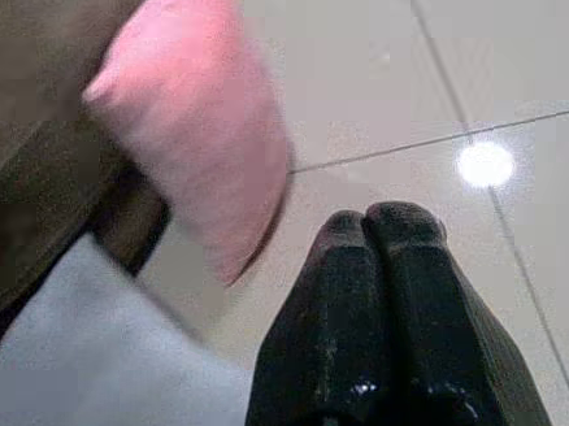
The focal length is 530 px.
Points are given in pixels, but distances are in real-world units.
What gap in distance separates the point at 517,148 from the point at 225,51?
48.7 cm

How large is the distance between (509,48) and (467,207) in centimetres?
33.6

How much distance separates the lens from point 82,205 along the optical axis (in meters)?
0.650

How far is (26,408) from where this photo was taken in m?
0.541

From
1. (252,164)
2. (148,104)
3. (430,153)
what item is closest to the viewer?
(148,104)

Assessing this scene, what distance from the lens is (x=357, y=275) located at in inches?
2.71

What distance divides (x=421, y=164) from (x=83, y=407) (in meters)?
0.567

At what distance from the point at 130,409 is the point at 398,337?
0.595 meters

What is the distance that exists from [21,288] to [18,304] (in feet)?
0.081

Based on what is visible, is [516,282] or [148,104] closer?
[148,104]

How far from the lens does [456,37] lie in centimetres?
94.3

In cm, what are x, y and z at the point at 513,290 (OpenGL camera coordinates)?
(31.3, -10.6, -71.1)

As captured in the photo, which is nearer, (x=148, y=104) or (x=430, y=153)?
(x=148, y=104)

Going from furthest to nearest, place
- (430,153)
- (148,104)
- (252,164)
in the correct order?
1. (430,153)
2. (252,164)
3. (148,104)

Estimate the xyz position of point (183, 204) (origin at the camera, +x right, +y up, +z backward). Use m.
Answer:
(-0.124, 0.011, -0.673)

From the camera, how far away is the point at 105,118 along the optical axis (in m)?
0.536

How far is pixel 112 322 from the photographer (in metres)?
0.619

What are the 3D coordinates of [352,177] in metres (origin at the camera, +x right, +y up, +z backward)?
(0.109, 0.057, -0.848)

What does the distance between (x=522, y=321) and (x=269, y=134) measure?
0.419m

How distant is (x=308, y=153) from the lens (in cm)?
88.7

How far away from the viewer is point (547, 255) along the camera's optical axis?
28.51 inches

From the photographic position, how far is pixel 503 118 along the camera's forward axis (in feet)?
2.766

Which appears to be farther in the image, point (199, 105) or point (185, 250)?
point (185, 250)
